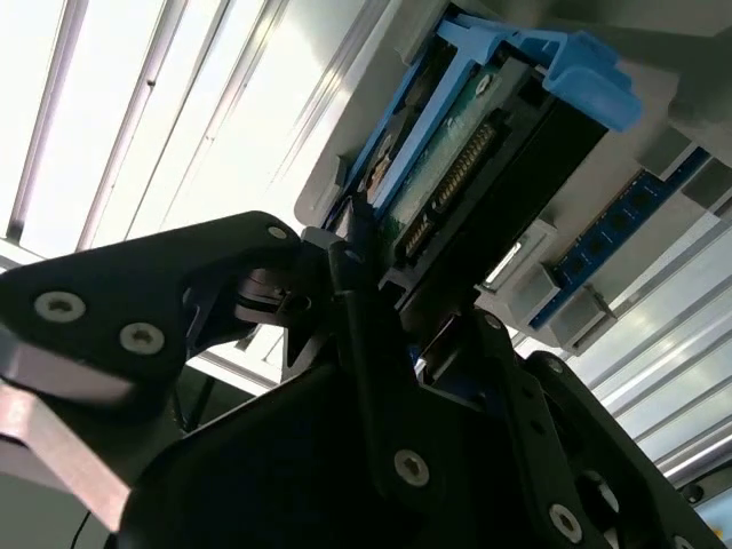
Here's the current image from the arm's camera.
> point (73, 90) or point (78, 414) nearer to camera
point (78, 414)
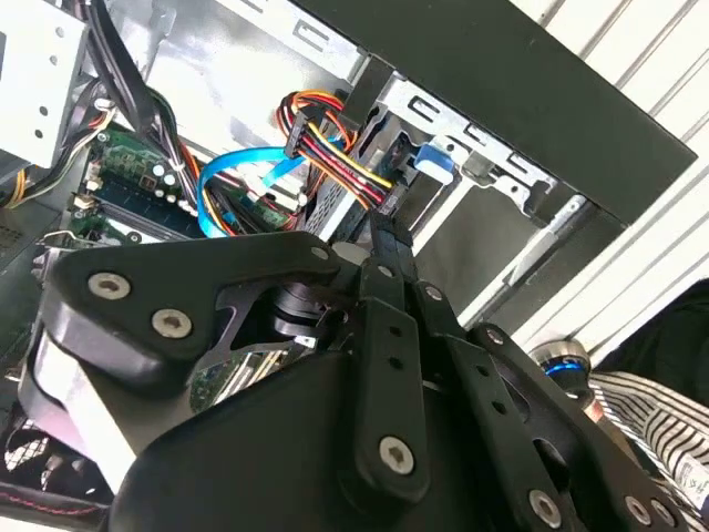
> point (315, 467) or point (451, 408) nearer to camera
point (315, 467)
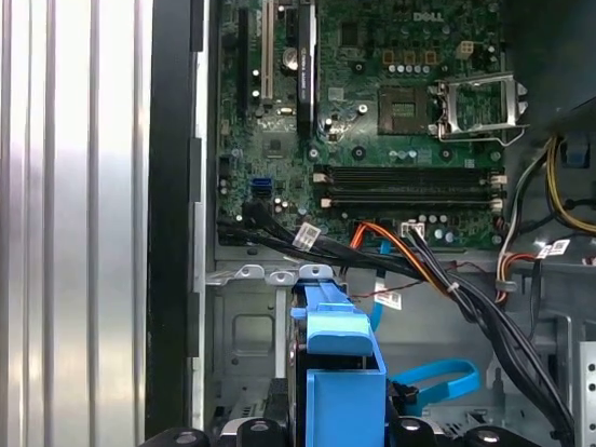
> point (92, 25) or point (187, 439) nearer to camera
point (187, 439)
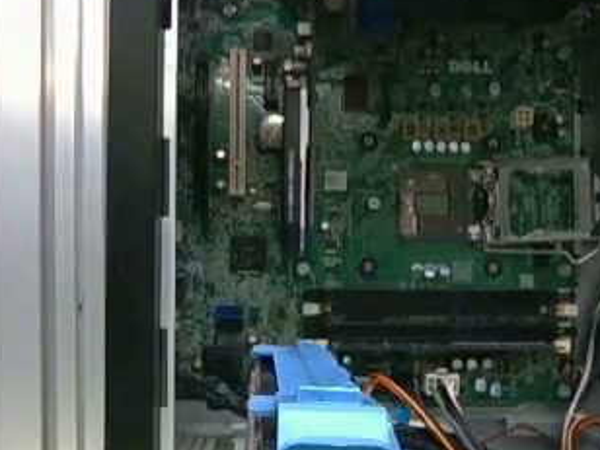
> point (569, 34) or point (289, 172) nearer to camera
point (289, 172)
